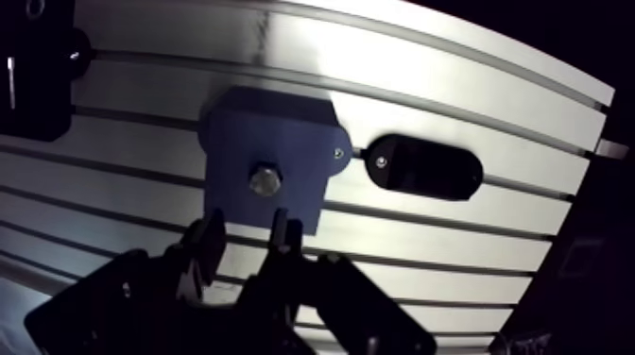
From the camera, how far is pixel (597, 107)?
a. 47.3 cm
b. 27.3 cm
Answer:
b
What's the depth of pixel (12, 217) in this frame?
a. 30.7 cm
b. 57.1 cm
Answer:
a
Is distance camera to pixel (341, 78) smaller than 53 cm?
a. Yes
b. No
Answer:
a
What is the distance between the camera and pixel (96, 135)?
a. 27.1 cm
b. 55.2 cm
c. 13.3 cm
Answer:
a
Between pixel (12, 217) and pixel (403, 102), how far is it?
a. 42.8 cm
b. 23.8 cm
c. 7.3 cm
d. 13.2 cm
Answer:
a
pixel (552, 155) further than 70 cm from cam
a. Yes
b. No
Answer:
b
